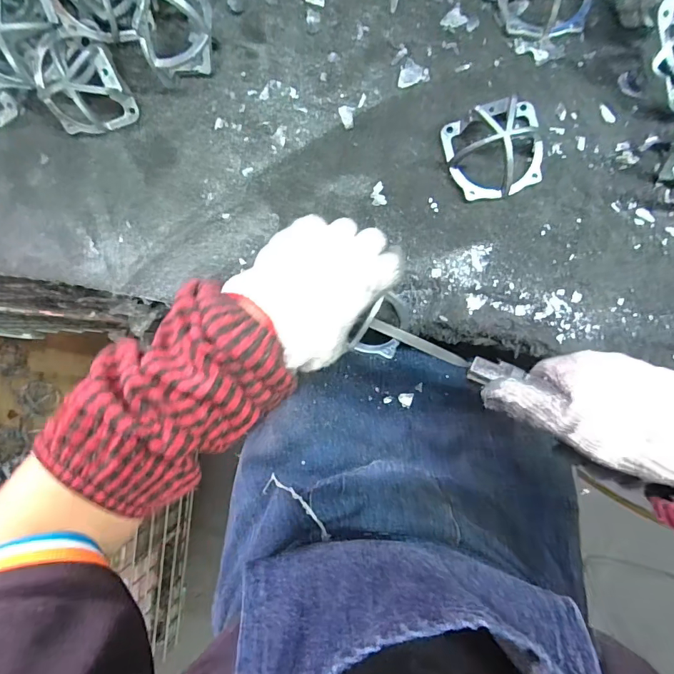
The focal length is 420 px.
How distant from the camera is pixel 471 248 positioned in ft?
1.283

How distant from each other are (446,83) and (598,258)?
211 millimetres

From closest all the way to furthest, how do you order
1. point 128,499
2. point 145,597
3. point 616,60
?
point 128,499 → point 616,60 → point 145,597

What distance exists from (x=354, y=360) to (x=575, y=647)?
0.985ft

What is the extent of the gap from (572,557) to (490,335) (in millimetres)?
224

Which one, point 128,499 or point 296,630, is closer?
point 296,630

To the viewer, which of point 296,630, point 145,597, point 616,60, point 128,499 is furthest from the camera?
point 145,597

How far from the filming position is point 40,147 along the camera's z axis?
0.426 metres

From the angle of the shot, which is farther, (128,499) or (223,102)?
(223,102)

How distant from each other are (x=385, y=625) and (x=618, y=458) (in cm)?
18.2

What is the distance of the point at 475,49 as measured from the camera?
0.388 meters

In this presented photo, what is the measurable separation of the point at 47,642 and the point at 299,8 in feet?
1.694

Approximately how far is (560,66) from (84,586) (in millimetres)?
529

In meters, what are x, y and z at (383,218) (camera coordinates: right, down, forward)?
(0.044, -0.113, 0.400)

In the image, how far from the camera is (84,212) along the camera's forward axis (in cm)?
42.5

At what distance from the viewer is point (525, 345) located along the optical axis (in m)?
0.380

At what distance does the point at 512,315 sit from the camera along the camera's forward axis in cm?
38.4

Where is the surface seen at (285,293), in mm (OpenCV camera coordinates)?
(-37, -32, 304)

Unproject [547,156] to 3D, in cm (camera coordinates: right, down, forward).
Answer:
(19.1, -16.4, 38.0)

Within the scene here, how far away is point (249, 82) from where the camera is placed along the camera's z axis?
0.405m

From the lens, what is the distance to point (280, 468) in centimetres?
43.7

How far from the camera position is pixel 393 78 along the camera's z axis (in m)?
0.394

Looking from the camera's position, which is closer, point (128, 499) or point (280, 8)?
point (128, 499)
